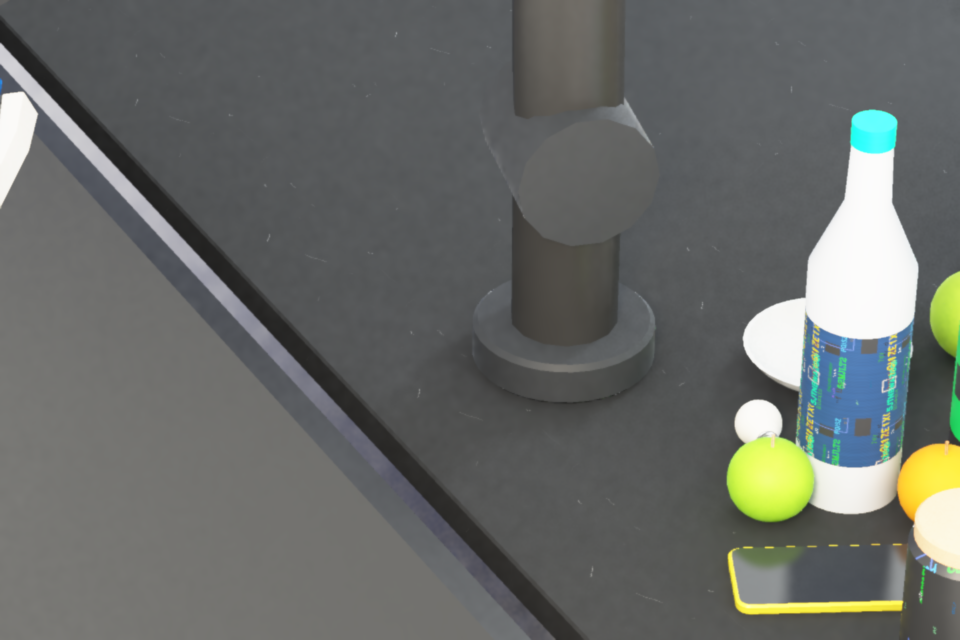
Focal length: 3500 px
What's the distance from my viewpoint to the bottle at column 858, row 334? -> The image puts the bottle at column 858, row 334 at a depth of 2.42 m.
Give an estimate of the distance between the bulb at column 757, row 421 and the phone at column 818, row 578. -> The distance separating the bulb at column 757, row 421 and the phone at column 818, row 578 is roughly 0.17 m.
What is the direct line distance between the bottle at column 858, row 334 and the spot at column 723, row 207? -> The vector from the bottle at column 858, row 334 to the spot at column 723, row 207 has a length of 0.45 m.
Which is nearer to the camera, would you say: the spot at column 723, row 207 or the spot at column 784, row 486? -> In this photo, of the spot at column 723, row 207 and the spot at column 784, row 486, the one closer to the camera is the spot at column 784, row 486.
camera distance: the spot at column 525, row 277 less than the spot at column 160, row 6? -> Yes
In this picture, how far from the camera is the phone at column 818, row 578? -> The image puts the phone at column 818, row 578 at a depth of 2.42 m.
